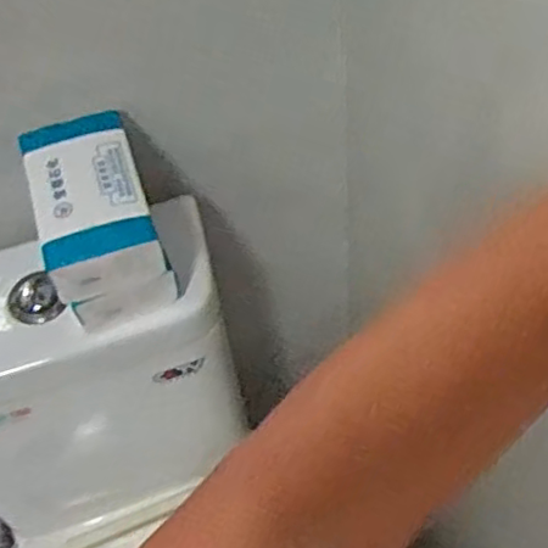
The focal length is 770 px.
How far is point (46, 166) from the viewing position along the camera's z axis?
0.668m

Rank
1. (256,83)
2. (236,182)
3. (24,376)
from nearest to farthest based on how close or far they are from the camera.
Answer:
(24,376)
(256,83)
(236,182)

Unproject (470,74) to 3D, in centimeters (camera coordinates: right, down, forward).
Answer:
(21.6, -21.9, 83.5)

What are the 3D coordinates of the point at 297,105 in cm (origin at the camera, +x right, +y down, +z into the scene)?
(2.5, -18.0, 81.1)

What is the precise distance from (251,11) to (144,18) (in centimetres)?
11.1

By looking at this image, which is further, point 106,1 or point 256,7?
point 256,7

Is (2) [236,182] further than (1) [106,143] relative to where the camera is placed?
Yes

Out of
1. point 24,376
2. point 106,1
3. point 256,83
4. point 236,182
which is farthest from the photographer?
point 236,182

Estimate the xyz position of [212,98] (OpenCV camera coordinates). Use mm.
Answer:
(-61, -176, 763)

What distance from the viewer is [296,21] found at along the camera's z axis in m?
0.744

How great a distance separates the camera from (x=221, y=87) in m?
0.759

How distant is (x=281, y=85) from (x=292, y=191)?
14.2 cm

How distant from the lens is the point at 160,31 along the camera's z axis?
2.234 feet

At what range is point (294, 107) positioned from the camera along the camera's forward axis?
0.812 metres

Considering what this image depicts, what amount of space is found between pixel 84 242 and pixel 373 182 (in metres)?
0.397

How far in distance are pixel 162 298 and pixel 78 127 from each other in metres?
0.171

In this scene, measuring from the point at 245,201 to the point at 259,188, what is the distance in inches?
0.90

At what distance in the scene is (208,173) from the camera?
32.95 inches

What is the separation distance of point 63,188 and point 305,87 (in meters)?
0.285

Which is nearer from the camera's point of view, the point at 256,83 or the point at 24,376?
the point at 24,376

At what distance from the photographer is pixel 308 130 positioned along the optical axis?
0.837 metres

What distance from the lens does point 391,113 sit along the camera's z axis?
0.847 metres

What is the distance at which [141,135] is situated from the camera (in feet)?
2.455
